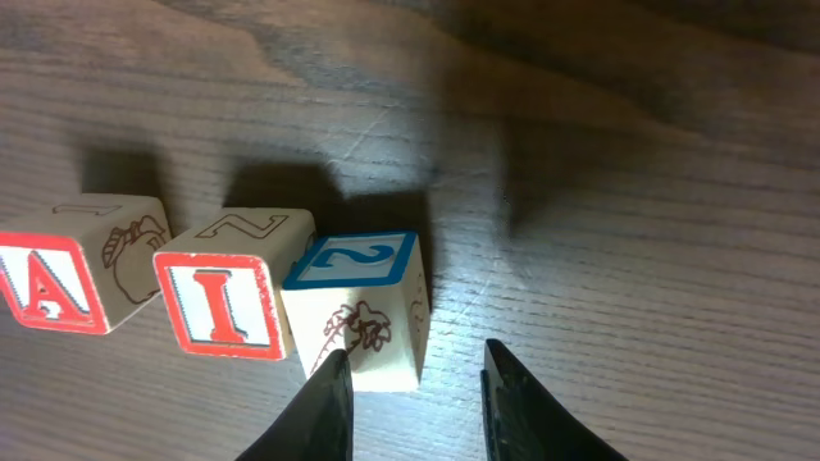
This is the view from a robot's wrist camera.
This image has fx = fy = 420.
### Which is nearer the fingertip pads, the block at [78, 247] or the cube at [223, 266]?
The cube.

